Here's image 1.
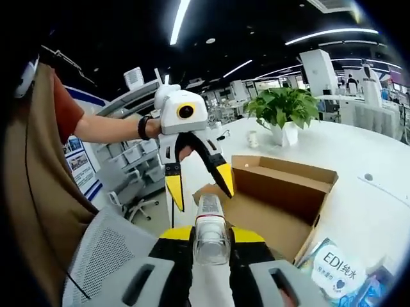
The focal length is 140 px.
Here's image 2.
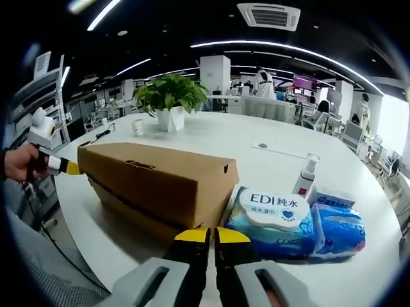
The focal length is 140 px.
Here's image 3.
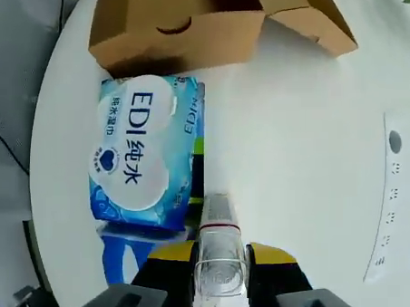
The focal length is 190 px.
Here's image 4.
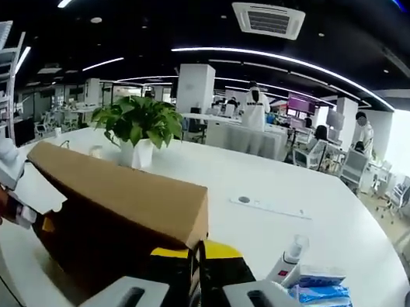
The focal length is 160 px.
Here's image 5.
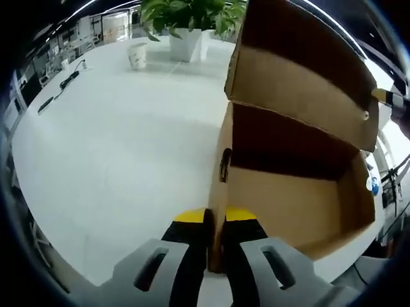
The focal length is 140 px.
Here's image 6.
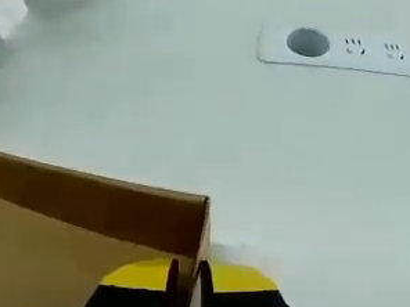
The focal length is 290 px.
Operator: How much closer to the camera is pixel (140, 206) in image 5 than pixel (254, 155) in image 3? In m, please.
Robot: 0.061 m.
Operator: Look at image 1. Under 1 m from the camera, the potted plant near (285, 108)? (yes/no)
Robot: Yes.
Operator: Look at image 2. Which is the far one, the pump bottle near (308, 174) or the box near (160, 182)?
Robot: The pump bottle.
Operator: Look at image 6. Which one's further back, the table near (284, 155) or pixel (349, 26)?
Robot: Pixel (349, 26).
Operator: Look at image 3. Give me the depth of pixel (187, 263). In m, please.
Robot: 0.078 m.
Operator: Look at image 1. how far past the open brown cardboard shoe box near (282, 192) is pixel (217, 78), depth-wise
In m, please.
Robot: 4.681 m.
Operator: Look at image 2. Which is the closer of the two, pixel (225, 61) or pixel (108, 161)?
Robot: Pixel (108, 161).
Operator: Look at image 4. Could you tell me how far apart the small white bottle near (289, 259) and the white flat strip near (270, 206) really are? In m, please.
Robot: 0.309 m.
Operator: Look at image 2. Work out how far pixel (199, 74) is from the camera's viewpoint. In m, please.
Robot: 4.817 m.
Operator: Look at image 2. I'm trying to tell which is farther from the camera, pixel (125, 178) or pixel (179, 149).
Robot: Pixel (179, 149).
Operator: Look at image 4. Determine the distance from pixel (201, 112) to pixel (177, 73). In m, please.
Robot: 1.757 m.
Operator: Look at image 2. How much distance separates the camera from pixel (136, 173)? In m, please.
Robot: 0.113 m.
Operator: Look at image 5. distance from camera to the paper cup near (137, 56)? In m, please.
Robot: 0.294 m.
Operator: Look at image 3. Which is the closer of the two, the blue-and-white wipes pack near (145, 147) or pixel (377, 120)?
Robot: The blue-and-white wipes pack near (145, 147).
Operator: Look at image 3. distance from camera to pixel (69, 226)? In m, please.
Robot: 0.204 m.
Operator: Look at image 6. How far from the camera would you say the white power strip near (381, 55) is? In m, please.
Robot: 0.223 m.
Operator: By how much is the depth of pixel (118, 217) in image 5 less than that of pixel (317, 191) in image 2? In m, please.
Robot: 0.066 m.
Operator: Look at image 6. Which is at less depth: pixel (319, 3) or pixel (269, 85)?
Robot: Pixel (269, 85).
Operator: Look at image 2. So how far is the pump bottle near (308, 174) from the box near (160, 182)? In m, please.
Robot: 0.230 m.
